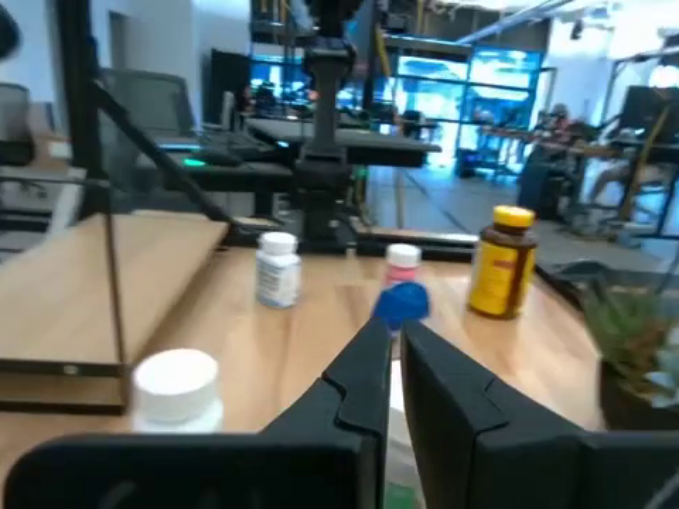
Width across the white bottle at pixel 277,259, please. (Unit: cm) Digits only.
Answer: 4.8
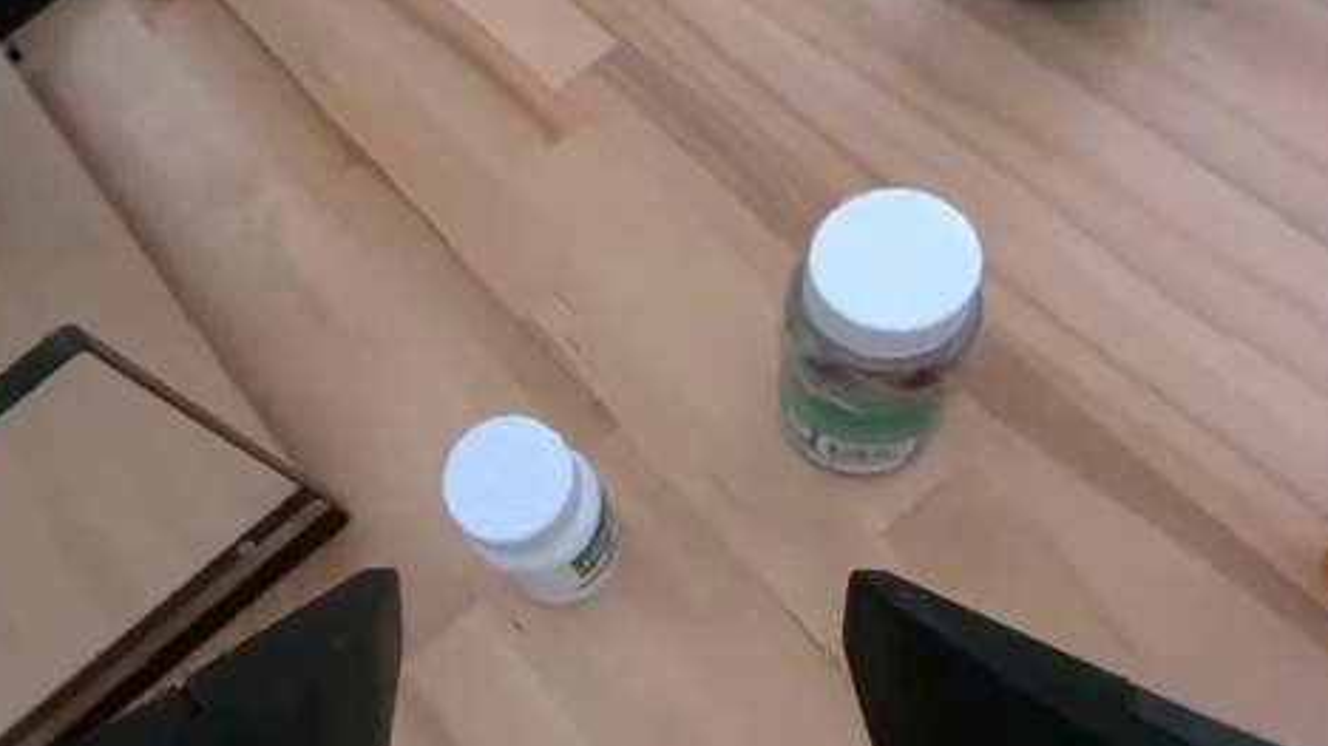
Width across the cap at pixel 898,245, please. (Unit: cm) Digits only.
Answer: 4.9
